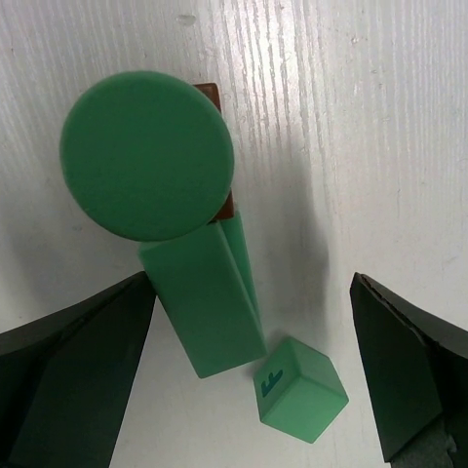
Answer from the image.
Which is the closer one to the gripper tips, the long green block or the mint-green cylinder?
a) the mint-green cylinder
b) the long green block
b
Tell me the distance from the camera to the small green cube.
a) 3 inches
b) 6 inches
b
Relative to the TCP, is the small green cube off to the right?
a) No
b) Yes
b
